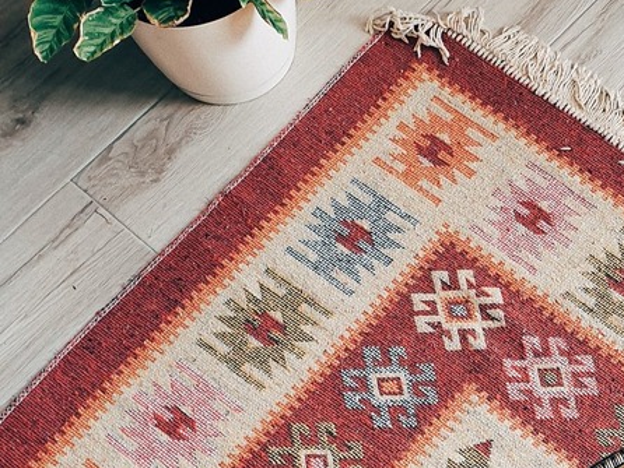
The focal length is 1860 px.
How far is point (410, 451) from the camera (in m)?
2.310
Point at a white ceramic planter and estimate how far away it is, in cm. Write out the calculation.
Position in the image: (224, 53)
Opposite edges: (151, 60), (294, 46)
Size in pixels = sqrt((294 - 151)**2 + (60 - 46)**2) = 144 px
Physical size ~ 18.5 cm
Distance = focal length * physical size / size in pixels = 1860 * 18.5 / 144 = 239.0 cm
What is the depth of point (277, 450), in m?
2.307
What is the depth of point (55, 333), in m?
2.372
